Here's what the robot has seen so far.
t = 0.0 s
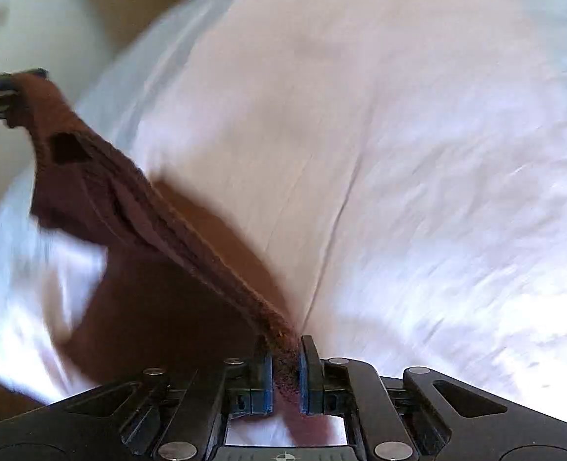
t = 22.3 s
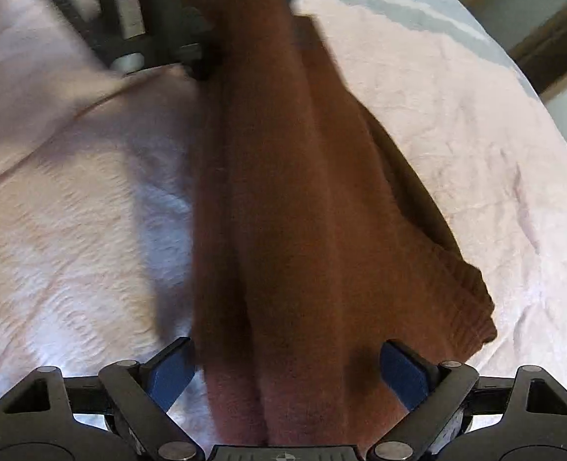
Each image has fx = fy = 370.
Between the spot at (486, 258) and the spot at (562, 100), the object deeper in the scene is the spot at (562, 100).
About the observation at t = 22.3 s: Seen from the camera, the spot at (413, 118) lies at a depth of 348 millimeters.
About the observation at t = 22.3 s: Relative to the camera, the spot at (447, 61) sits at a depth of 521 millimeters.
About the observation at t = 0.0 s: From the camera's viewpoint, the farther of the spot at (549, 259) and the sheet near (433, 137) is the sheet near (433, 137).
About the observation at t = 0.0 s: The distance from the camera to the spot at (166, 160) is 594 millimeters.
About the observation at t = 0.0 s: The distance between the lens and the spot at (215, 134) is 594 millimeters.
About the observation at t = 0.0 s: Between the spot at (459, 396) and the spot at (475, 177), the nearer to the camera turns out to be the spot at (459, 396).
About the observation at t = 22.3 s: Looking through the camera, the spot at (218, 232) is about 143 millimeters away.
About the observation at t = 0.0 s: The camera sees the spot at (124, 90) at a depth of 819 millimeters.
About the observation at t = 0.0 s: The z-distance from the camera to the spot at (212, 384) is 81 millimeters.
